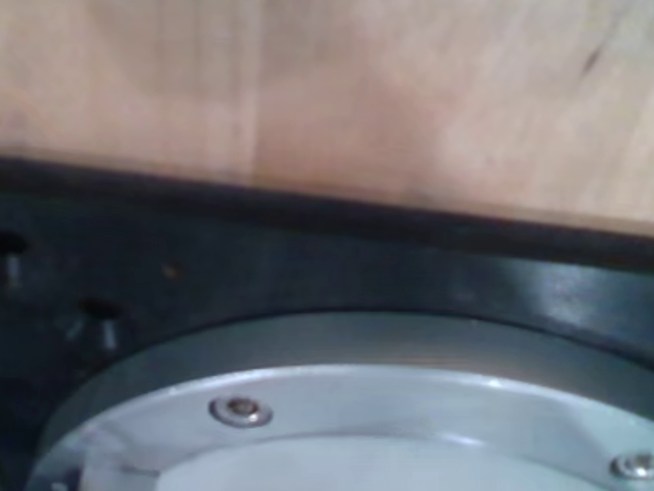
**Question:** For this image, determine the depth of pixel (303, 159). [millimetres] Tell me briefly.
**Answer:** 127 millimeters or so.

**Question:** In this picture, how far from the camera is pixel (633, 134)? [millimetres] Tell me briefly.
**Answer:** 121 millimeters or so.

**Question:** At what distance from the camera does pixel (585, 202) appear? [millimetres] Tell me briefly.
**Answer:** 129 millimeters from the camera.

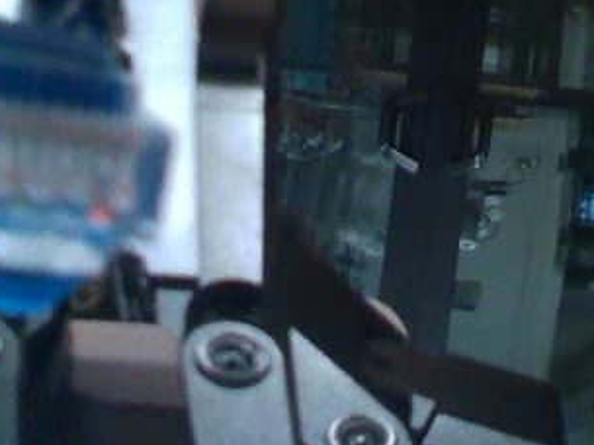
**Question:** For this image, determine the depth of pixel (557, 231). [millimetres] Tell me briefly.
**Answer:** 2466 millimeters or so.

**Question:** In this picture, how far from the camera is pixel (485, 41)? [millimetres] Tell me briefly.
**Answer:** 2372 millimeters or so.

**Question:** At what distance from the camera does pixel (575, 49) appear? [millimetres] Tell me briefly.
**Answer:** 2421 millimeters from the camera.

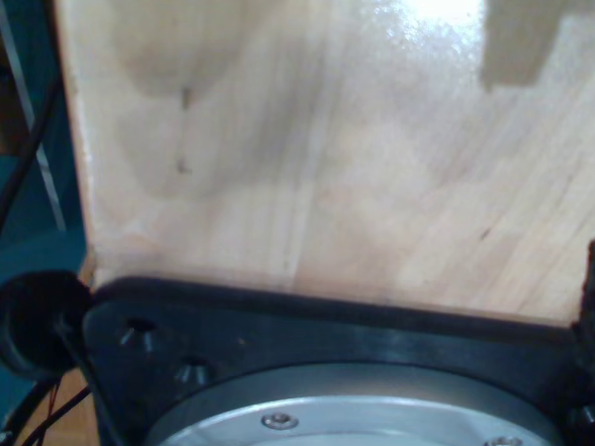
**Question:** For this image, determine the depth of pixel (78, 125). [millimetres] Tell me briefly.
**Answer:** 106 millimeters or so.

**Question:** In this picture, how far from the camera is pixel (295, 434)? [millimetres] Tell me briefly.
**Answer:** 143 millimeters or so.

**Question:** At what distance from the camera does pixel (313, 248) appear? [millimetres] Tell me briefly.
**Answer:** 124 millimeters from the camera.

